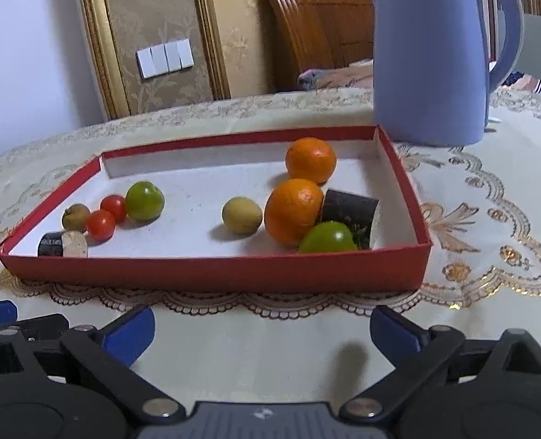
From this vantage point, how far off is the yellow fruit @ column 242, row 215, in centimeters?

24.6 centimeters or so.

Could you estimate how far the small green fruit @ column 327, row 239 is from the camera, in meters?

Maybe 0.193 meters.

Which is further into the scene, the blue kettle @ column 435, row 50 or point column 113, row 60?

Point column 113, row 60 is further away.

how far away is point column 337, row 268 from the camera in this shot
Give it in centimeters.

Roughly 18.0 centimeters from the viewpoint.

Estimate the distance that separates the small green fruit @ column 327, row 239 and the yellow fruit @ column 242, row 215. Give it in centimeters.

About 7.5 centimeters apart.

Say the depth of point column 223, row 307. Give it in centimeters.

19.9 centimeters or so.

